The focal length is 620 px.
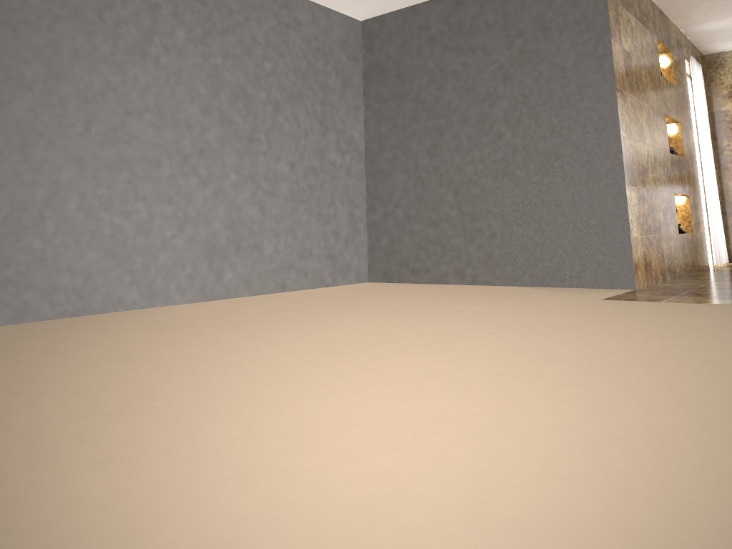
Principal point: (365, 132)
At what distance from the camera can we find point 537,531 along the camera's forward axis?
0.84 metres

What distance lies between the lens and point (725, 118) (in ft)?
24.2

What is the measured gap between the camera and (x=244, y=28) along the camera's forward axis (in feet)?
15.9

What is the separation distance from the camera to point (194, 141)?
14.2 feet

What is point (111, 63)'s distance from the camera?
154 inches

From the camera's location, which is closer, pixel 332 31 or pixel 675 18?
pixel 332 31

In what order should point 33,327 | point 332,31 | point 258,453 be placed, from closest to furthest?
point 258,453, point 33,327, point 332,31

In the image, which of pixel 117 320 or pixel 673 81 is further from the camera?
pixel 673 81

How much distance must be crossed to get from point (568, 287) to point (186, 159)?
2887mm

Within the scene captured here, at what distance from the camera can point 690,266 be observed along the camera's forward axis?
220 inches

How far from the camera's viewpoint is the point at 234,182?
4578mm

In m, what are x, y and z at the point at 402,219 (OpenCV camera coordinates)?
(0.33, 0.78, 5.49)

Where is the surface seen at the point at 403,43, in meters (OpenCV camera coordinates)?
(0.35, -0.82, 5.70)

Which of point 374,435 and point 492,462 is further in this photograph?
point 374,435

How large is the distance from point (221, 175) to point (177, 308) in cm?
102

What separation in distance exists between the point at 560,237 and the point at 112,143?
126 inches

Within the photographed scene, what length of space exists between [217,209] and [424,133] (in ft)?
6.43

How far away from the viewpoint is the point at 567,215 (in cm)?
457

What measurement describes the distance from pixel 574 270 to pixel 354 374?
3.09 meters

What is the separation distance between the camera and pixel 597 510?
90cm

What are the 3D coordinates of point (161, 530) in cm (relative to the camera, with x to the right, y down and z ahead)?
(-29, 57, 88)

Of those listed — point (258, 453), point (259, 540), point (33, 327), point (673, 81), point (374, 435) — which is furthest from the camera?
point (673, 81)

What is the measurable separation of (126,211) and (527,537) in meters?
3.50
